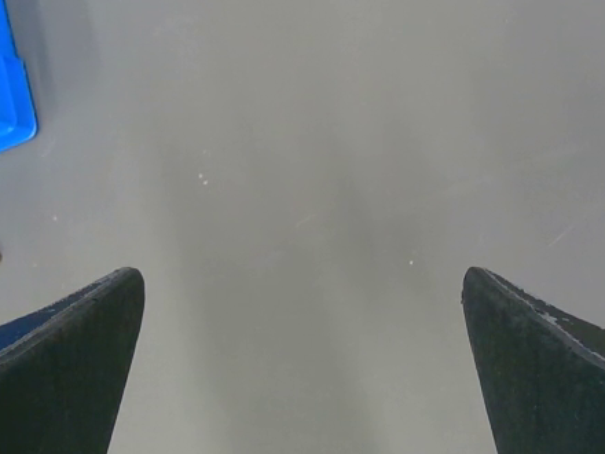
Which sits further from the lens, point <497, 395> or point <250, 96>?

point <250, 96>

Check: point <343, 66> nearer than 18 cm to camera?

no

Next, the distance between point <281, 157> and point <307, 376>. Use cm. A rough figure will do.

13 cm

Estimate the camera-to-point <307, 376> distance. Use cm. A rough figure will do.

31 cm

